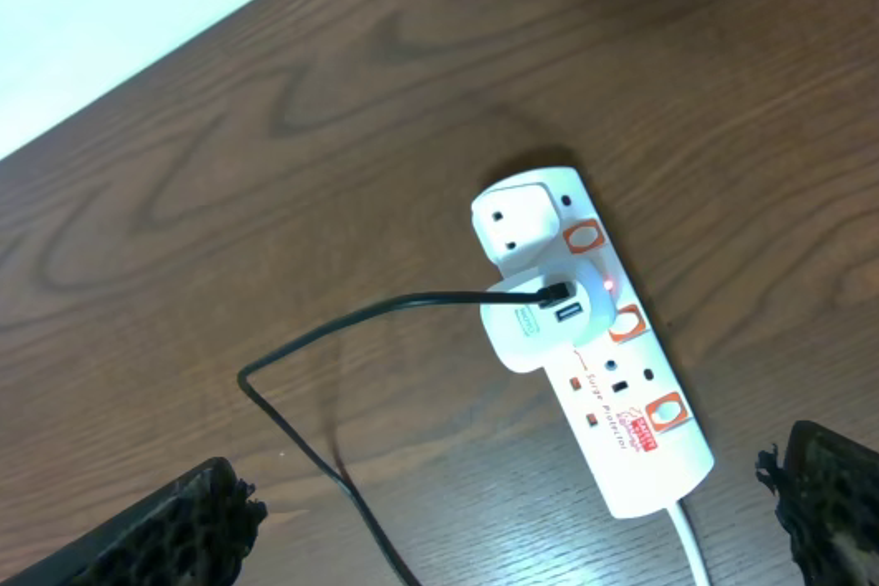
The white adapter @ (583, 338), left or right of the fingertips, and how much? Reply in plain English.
The side offset from the fingertips to the white adapter @ (583, 338) works out to 4.6 cm to the right.
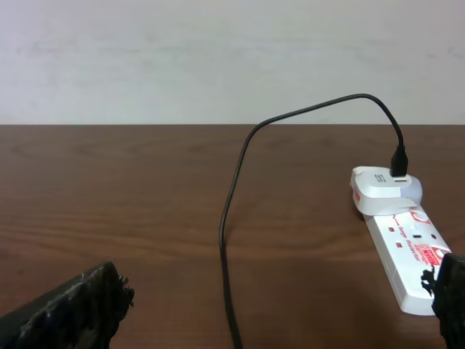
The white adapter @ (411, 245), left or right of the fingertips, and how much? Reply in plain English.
The side offset from the fingertips to the white adapter @ (411, 245) works out to 13.3 cm to the right.
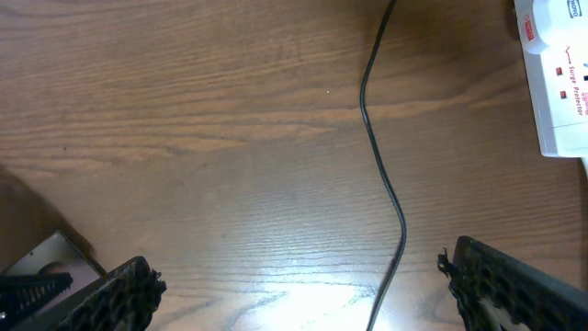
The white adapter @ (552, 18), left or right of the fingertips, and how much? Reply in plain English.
The side offset from the fingertips to the white adapter @ (552, 18) works out to 21.9 cm to the right.
